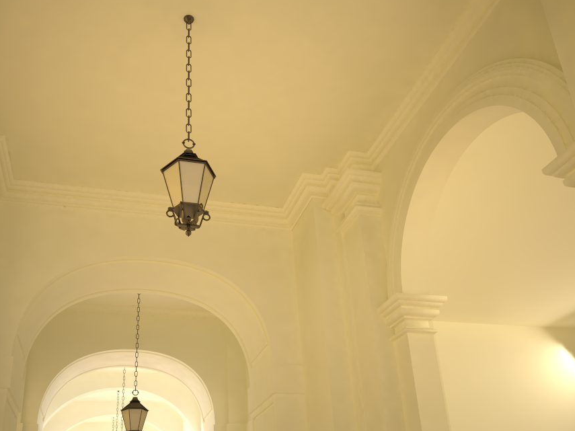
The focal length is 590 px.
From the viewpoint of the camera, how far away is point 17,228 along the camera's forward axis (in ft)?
27.5

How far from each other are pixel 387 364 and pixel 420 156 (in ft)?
8.27

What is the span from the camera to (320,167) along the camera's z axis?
8804 mm

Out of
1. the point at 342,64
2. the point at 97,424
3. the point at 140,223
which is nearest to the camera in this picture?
the point at 342,64

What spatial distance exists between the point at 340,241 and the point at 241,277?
1.67 m

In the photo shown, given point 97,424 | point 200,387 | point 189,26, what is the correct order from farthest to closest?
point 97,424 → point 200,387 → point 189,26

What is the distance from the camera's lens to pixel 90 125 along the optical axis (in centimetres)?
767

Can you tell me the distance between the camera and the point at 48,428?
19.1 meters

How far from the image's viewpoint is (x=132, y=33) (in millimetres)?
6506

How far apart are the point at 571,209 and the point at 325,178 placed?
472 cm

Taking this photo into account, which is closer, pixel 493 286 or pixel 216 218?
pixel 216 218

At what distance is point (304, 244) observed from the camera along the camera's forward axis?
29.9 ft

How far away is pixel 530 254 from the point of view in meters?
12.1

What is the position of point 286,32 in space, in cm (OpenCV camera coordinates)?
(-2, -193, 666)

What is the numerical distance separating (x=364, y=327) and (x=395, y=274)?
2.57 ft

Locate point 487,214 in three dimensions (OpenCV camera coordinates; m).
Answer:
(3.51, 0.01, 10.57)

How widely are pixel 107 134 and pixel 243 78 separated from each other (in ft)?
6.64

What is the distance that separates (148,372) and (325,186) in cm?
1092

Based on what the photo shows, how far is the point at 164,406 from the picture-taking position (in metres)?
20.7

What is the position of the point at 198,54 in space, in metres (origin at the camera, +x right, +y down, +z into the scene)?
(-1.00, -1.76, 6.82)

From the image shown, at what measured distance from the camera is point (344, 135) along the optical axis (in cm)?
822

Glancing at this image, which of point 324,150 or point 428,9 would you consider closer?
point 428,9

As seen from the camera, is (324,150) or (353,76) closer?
(353,76)
